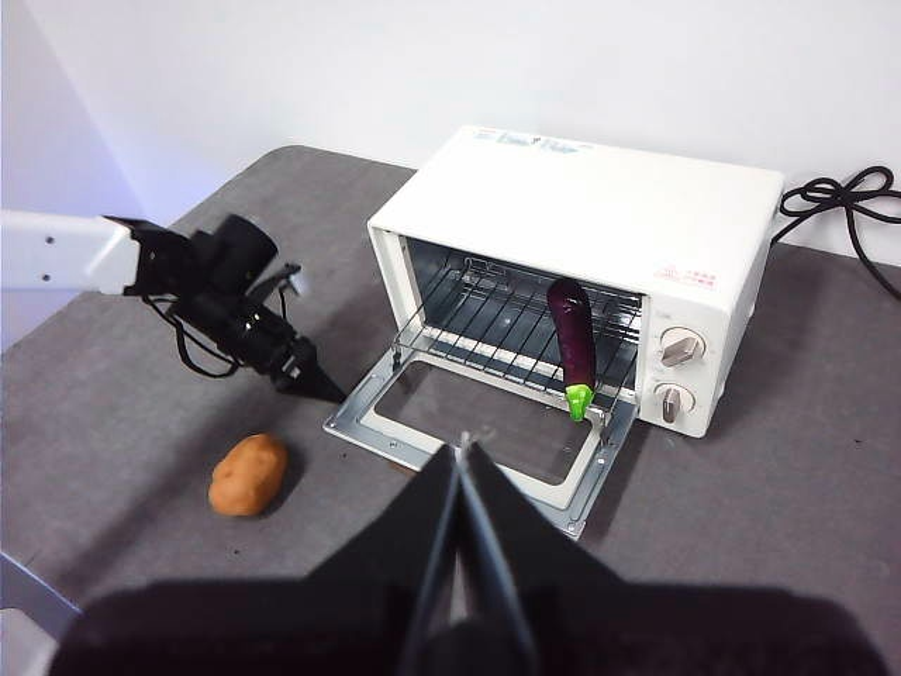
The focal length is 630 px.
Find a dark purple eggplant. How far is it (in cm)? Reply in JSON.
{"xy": [572, 342], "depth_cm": 61.0}
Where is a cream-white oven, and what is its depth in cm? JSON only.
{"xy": [606, 197], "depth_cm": 62.7}
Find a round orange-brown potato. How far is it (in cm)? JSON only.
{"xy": [249, 475], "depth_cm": 63.4}
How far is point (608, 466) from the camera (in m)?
0.600
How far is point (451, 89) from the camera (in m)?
0.954
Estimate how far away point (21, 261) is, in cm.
47.8
